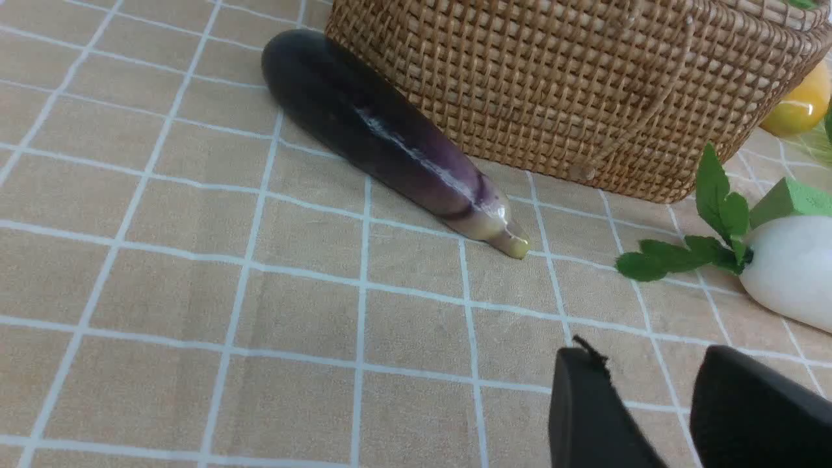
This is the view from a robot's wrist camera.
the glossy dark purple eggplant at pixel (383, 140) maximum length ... 16 centimeters
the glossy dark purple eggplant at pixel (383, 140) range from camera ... 28 centimeters
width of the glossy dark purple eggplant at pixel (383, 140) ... 4 centimeters
